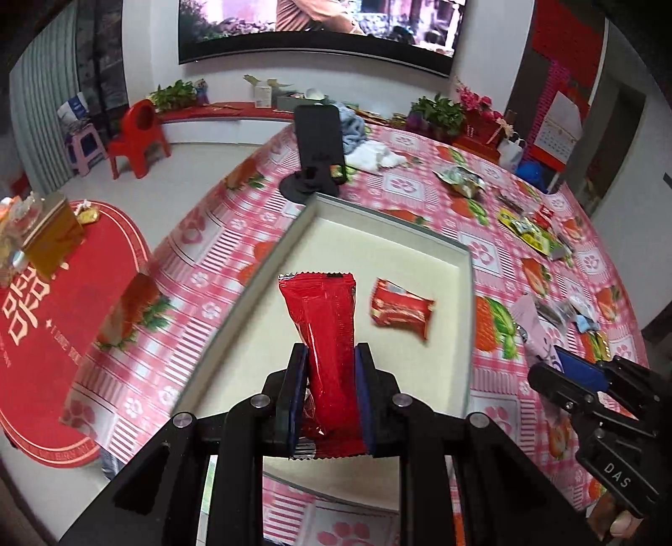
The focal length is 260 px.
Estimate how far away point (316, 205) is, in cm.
31.8
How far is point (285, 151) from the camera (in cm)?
42.9
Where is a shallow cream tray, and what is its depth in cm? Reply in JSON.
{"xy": [465, 303], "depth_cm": 25.0}
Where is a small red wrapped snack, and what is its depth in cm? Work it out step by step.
Pixel: (401, 309)
Opposite edges: (370, 299), (431, 318)
Size in pixels = √((431 - 370)² + (318 - 299)²) = 64 px
Real size ≈ 6.0 cm
Distance from the camera = focal length · real size / size in pixels = 260 · 6.0 / 64 = 24.4 cm
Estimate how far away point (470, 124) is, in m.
1.169
